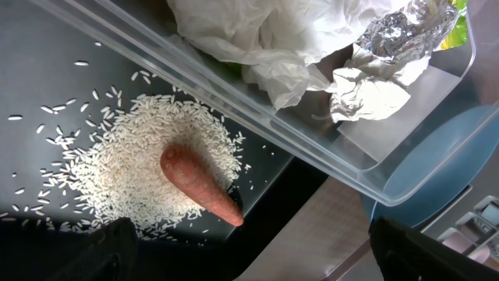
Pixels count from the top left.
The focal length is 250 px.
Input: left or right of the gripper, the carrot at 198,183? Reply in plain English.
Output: I'd say left.
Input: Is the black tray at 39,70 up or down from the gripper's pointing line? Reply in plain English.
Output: Move the gripper up.
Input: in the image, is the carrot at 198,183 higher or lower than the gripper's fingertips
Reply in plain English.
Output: In the image, the carrot at 198,183 appears higher than the gripper's fingertips.
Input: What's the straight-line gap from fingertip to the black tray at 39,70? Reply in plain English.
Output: The gap is 0.148 m.
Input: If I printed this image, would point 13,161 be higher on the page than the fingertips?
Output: Yes.
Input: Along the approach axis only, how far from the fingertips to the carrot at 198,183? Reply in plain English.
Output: Close to 0.086 m.
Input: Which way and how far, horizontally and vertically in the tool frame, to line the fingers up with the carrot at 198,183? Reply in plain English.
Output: You'd move 0.039 m to the left and 0.041 m down.
